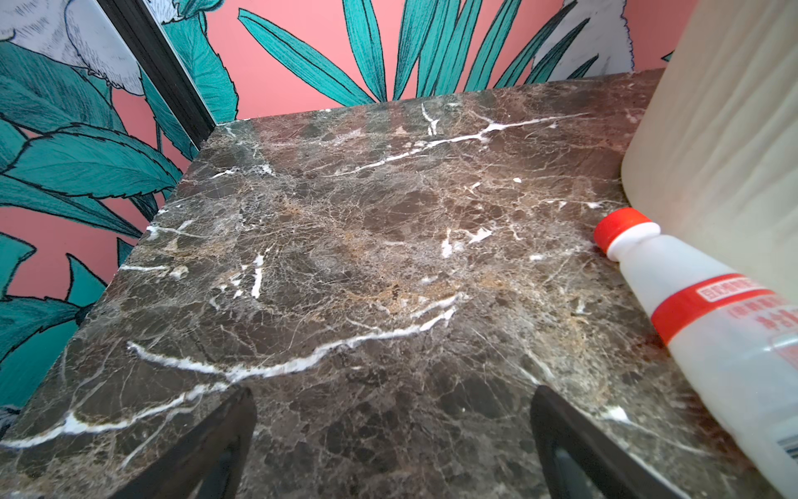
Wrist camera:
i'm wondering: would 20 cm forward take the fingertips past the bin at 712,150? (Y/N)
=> Y
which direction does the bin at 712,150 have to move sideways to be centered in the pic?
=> left
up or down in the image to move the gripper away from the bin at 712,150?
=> down
